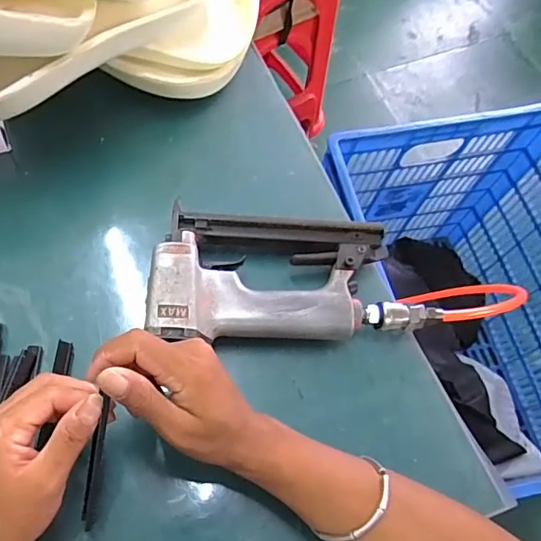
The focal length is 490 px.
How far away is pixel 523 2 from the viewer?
2.04 m

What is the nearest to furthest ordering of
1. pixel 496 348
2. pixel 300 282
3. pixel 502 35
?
1. pixel 300 282
2. pixel 496 348
3. pixel 502 35

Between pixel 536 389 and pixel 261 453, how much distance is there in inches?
44.03

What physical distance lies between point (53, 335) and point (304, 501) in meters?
0.23

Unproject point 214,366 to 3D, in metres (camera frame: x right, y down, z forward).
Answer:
(-0.033, 0.057, 0.281)

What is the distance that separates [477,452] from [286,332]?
17.2 cm

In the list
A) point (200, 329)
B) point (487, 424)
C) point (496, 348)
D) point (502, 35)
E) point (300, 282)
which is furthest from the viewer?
point (502, 35)

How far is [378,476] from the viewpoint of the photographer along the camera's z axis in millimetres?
316

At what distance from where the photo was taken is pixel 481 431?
1171mm

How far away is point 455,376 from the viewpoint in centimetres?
121.2

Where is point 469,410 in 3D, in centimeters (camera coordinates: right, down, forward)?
(45.0, 33.4, 119.3)

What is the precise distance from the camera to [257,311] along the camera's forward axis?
38.1cm

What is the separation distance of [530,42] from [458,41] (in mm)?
242

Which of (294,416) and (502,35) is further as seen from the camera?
(502,35)

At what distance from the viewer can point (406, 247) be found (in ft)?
4.58

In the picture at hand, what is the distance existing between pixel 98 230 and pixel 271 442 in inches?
9.67

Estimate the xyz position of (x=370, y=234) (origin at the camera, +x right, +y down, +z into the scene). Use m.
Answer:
(0.079, -0.025, 0.446)

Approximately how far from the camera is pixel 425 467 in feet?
1.23

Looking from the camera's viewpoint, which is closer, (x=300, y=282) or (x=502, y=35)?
(x=300, y=282)

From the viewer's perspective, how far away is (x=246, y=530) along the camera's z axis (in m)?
0.33

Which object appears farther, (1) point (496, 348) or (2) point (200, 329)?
(1) point (496, 348)

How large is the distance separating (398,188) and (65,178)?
0.88m

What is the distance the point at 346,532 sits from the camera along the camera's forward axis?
0.967 feet
